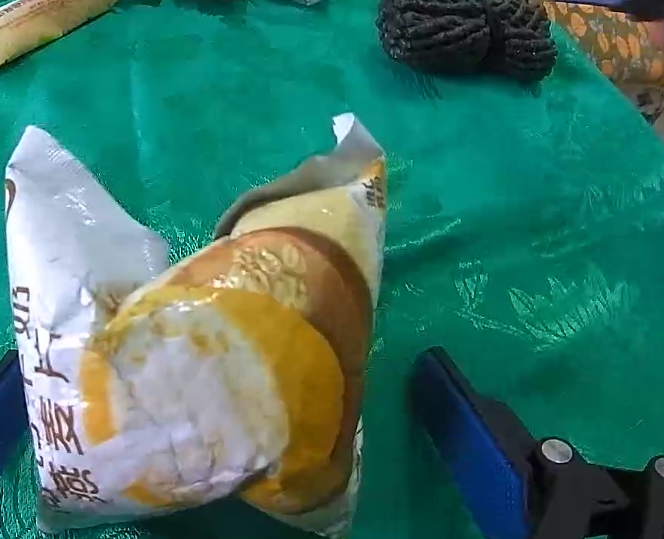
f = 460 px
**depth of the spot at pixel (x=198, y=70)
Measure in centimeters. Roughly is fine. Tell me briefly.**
I'd estimate 17 centimeters.

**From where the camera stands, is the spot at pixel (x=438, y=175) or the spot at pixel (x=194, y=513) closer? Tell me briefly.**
The spot at pixel (x=194, y=513) is closest.

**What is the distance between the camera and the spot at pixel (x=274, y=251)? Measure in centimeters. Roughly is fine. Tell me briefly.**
The spot at pixel (x=274, y=251) sits about 7 centimeters away.

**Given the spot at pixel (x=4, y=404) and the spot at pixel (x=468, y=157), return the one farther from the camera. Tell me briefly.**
My answer is the spot at pixel (x=468, y=157).

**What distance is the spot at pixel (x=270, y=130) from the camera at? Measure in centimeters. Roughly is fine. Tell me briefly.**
Roughly 16 centimeters from the viewpoint.

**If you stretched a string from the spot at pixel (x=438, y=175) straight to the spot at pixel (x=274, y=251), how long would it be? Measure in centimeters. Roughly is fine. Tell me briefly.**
Around 11 centimeters.

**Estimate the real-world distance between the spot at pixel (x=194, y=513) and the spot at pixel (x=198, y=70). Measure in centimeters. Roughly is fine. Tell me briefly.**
Estimated: 16 centimeters.

